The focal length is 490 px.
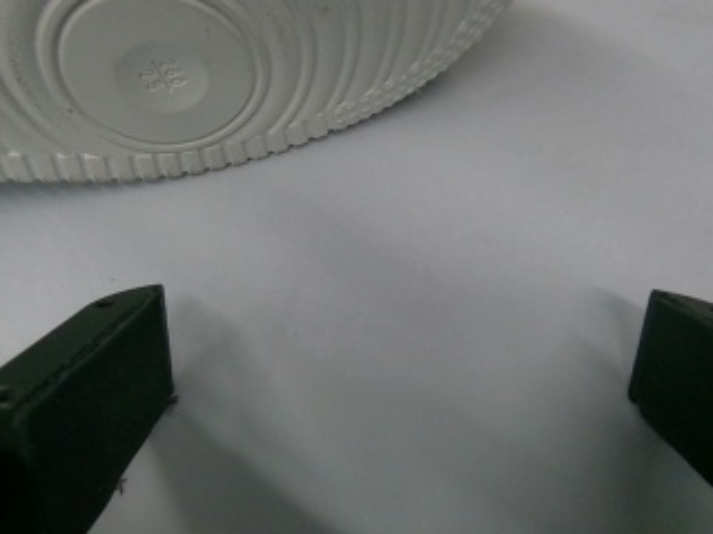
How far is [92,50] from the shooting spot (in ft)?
0.29

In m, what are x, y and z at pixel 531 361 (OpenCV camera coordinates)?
(0.037, 0.020, 0.102)

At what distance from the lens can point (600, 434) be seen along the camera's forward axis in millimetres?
96

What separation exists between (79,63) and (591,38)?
0.14m

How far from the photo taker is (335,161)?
12.6 centimetres

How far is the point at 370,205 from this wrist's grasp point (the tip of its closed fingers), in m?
0.02

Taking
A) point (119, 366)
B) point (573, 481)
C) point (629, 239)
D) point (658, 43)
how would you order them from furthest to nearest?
1. point (658, 43)
2. point (629, 239)
3. point (573, 481)
4. point (119, 366)

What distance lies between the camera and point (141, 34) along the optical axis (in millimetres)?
89

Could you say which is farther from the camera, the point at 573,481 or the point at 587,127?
the point at 587,127

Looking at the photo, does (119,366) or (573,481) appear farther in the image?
(573,481)

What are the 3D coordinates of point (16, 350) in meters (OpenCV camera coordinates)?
(-0.064, 0.016, 0.089)

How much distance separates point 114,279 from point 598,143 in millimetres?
126

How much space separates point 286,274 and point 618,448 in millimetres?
77

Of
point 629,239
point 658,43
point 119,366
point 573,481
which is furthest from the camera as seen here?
point 658,43

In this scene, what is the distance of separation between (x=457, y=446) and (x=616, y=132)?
3.69 inches

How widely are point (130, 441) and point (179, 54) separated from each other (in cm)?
7.2

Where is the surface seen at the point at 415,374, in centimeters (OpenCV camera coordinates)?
(1.2, 2.2, 10.1)

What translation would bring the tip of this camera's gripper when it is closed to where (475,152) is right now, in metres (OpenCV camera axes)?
(0.024, -0.037, 0.014)

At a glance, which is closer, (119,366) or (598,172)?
(119,366)

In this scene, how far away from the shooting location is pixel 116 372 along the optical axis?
0.07m

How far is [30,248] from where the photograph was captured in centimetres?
11.6

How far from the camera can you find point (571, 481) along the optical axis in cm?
9.2

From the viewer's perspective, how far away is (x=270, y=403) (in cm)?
9.8

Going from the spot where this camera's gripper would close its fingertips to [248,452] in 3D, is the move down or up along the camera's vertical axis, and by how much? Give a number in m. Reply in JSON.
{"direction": "down", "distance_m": 0.030}

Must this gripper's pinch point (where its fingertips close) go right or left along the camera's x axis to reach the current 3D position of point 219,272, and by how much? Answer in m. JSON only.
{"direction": "left", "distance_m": 0.039}

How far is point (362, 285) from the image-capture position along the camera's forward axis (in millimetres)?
110

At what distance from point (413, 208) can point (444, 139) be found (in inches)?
0.94
